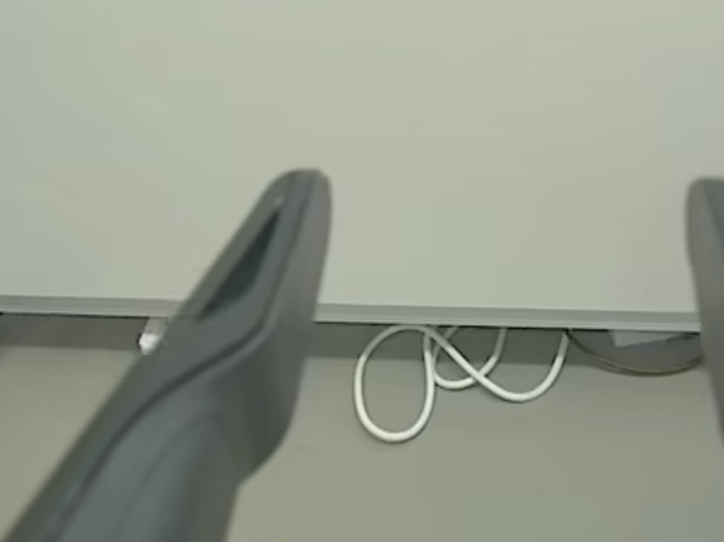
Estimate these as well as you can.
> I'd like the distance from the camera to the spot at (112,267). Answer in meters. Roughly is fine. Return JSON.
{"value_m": 0.93}
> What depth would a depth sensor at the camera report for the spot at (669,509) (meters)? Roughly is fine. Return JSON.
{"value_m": 0.71}
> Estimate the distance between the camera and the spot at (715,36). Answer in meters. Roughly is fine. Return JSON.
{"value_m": 0.63}
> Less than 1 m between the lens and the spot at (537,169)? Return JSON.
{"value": true}
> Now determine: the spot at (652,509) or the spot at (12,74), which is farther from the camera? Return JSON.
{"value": "spot at (12,74)"}
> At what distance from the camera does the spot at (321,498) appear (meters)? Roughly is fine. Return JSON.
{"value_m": 0.80}
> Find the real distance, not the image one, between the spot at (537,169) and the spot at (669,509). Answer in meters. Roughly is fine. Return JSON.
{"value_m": 0.29}
